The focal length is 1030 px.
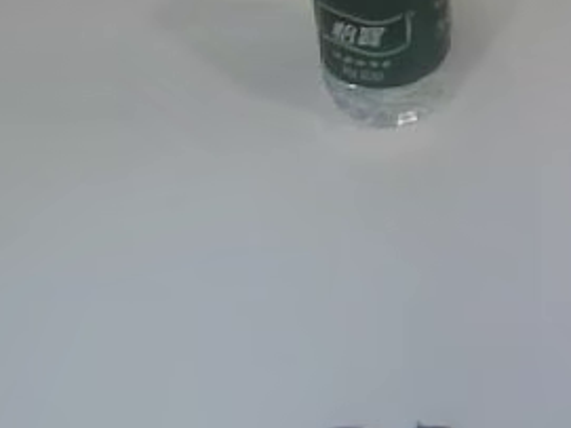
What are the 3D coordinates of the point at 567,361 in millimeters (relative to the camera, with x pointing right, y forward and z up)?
(106, 383, -56)

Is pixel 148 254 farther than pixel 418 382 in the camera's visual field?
Yes

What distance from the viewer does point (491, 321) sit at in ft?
1.309

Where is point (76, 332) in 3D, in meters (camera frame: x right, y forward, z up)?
(-0.084, 0.425, -0.048)

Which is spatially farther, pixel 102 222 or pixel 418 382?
pixel 102 222

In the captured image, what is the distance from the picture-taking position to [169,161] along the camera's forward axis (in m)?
0.479

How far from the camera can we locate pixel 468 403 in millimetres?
377

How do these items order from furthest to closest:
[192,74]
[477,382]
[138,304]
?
[192,74], [138,304], [477,382]

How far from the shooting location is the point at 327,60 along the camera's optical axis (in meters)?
0.457

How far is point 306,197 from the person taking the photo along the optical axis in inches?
17.84

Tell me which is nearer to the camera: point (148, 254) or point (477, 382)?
point (477, 382)

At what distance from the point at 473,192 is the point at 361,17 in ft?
0.291

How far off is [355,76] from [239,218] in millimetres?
79

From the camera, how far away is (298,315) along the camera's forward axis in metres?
0.414

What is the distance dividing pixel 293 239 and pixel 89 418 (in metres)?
0.110

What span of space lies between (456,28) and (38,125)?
0.681 ft

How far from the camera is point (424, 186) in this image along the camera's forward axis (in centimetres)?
44.8

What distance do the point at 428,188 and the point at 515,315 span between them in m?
0.075

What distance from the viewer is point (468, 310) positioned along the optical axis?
0.403m

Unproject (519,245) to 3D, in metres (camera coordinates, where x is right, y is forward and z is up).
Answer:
(0.096, 0.421, -0.013)

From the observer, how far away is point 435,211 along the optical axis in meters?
0.438

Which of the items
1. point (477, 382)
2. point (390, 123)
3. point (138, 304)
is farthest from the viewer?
point (390, 123)

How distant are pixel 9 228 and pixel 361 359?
0.564ft
